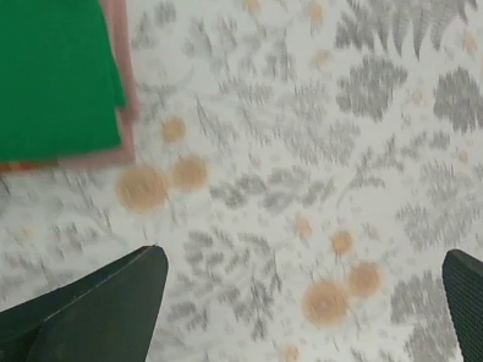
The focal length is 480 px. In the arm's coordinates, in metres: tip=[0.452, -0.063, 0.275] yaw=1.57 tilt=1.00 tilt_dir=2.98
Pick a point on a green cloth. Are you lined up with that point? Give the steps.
Green cloth: pixel (22, 78)
Where the gripper would land, going straight down: (227, 251)
Offset right in the picture ≈ -0.149 m
Offset up in the picture ≈ 0.119 m
Picture right, in the arm's axes = (cos(yaw), sin(yaw)) = (cos(1.57), sin(1.57)) = (0.001, 1.000)
Picture up, in the arm's axes = (-sin(yaw), cos(yaw)) = (-1.000, 0.001)
Move = offset right · picture right + offset up · picture up = -0.149 · (0.001, 1.000) + 0.119 · (-1.000, 0.001) = (-0.119, -0.149) m
Target = tip + move = (0.452, -0.063) + (-0.119, -0.149) = (0.333, -0.212) m
Length of the move = √((-0.119)² + (-0.149)²) = 0.191 m
Lined up (within 0.02 m)? 0.191 ≥ 0.02, so no
